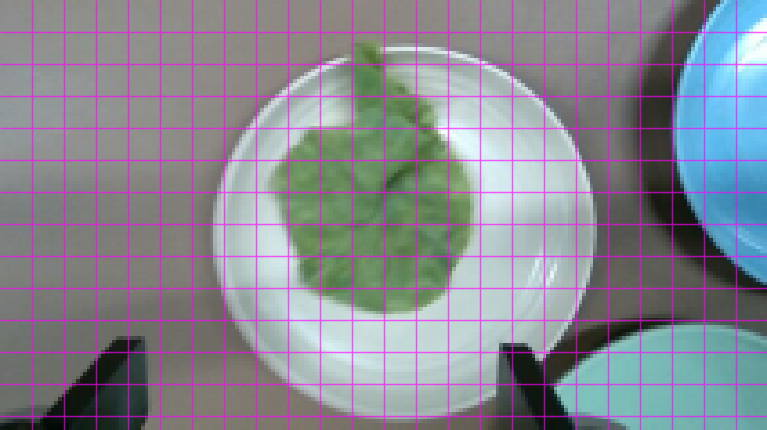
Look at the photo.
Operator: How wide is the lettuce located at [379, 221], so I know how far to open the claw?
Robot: About 10.5 centimetres
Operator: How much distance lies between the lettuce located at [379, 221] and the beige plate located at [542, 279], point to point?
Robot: About 9.5 centimetres
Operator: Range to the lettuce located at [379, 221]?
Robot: About 32.0 centimetres
